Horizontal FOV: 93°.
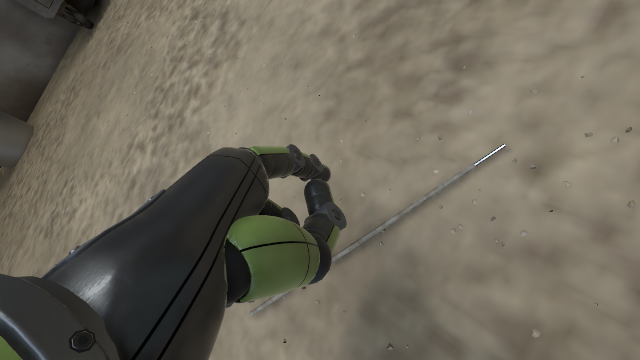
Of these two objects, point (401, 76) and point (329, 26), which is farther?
point (329, 26)

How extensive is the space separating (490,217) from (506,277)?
0.04 metres

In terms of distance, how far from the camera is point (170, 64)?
0.62m

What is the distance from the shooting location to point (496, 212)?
19.4 cm

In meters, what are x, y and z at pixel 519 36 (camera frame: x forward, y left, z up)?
(0.222, -0.145, 0.105)

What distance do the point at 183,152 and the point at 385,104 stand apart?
33.0cm

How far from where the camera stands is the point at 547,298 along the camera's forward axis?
0.544 feet

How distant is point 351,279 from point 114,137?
0.67 meters

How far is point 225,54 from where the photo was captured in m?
0.49

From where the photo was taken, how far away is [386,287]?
0.716 feet

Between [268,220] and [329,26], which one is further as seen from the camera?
[329,26]

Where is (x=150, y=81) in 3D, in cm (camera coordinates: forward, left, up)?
(66.1, 36.7, 21.3)

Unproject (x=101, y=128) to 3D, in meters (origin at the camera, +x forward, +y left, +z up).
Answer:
(0.758, 0.542, 0.128)

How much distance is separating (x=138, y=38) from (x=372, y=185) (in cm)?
88.6

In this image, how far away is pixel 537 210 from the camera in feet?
0.59

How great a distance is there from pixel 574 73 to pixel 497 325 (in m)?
0.16

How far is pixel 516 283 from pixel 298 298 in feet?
0.53

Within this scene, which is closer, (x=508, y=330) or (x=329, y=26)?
(x=508, y=330)

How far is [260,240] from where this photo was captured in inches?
3.89

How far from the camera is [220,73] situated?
1.576 ft

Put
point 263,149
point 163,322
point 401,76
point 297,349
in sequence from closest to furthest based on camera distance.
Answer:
point 163,322
point 263,149
point 297,349
point 401,76

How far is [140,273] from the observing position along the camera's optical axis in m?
0.07

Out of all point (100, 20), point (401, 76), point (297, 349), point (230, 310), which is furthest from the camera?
point (100, 20)
